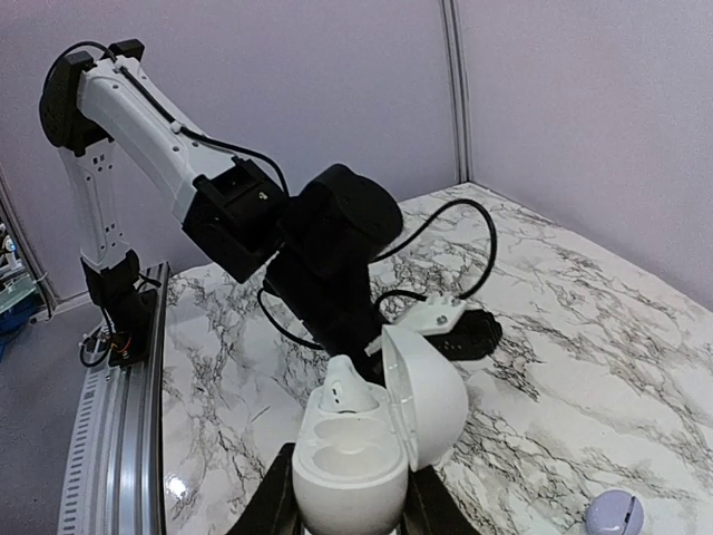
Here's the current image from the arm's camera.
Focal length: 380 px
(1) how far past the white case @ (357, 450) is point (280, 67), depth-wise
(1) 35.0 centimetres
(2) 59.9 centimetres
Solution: (2)
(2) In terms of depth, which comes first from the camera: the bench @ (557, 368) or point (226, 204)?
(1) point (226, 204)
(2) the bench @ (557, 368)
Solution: (1)
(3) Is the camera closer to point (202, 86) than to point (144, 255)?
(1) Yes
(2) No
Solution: (1)
